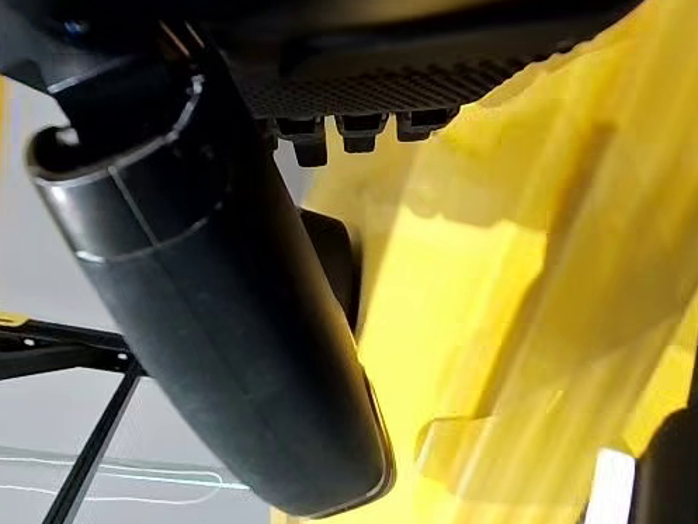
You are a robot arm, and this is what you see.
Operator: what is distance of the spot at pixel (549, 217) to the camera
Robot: Roughly 10.3 centimetres from the viewpoint.
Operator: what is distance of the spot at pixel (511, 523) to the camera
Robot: Roughly 13.2 centimetres from the viewpoint.
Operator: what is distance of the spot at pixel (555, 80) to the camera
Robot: Roughly 10.4 centimetres from the viewpoint.
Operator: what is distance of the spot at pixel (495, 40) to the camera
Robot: Roughly 5.4 centimetres from the viewpoint.
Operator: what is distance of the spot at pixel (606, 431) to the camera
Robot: Roughly 12.3 centimetres from the viewpoint.
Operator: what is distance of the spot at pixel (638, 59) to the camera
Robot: Roughly 9.5 centimetres from the viewpoint.
